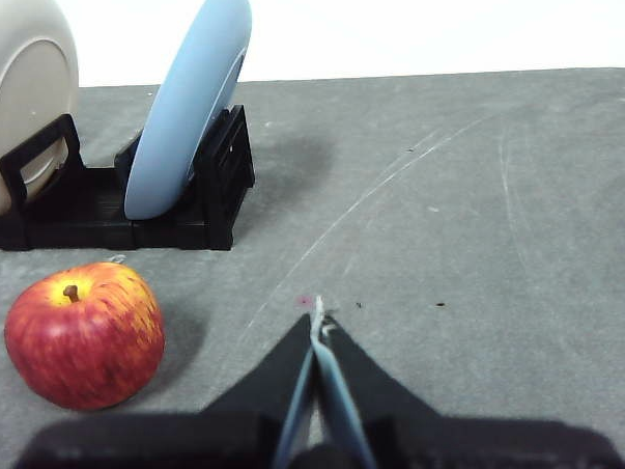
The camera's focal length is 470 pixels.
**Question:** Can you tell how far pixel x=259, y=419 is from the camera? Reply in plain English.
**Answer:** About 58 millimeters.

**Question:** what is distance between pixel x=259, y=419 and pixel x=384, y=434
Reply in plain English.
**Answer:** ~17 millimeters

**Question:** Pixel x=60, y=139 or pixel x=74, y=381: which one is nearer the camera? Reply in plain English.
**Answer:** Should be pixel x=74, y=381.

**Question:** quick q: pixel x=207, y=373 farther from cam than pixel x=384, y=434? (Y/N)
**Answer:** Y

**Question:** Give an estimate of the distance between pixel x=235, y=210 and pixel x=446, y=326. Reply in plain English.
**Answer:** It's about 209 millimeters.

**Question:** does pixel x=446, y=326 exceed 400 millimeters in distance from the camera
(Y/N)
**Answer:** N

